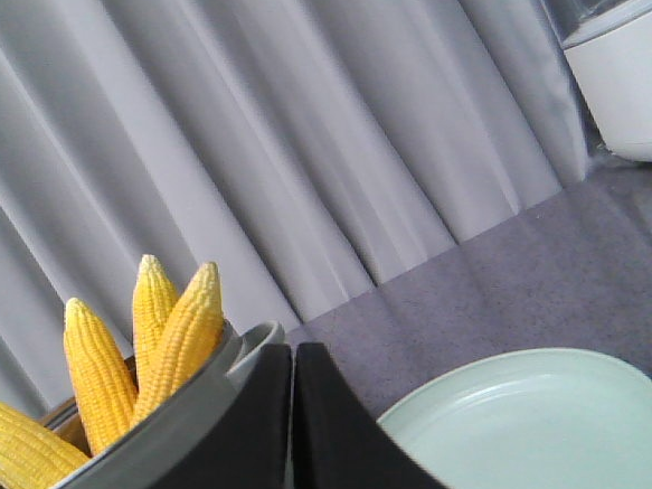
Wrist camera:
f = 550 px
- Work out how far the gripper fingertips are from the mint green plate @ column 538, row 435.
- 0.264 meters
